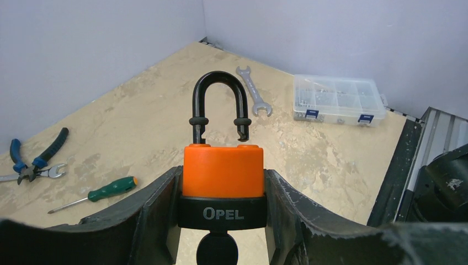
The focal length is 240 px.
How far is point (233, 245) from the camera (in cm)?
12.1
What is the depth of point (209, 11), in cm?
81.1
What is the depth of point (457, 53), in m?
0.472
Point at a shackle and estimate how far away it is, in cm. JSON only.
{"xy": [218, 105], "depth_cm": 61.6}
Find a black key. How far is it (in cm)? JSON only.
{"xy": [217, 249], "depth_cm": 12.1}
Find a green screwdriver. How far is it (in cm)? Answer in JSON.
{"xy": [110, 189], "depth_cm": 43.5}
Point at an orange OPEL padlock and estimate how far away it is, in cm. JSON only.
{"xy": [222, 165], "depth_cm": 11.9}
